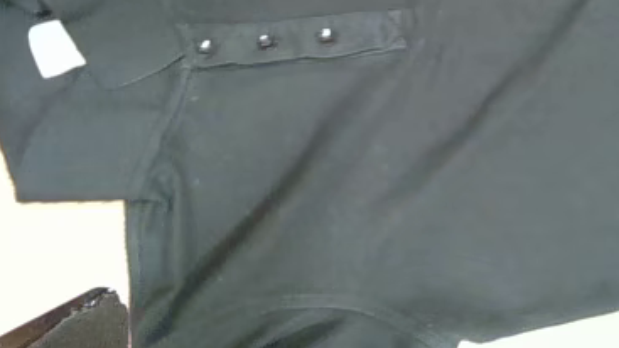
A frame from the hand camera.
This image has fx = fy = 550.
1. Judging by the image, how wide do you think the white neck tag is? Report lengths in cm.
2.6 cm.
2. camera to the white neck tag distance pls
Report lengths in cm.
33.2 cm.
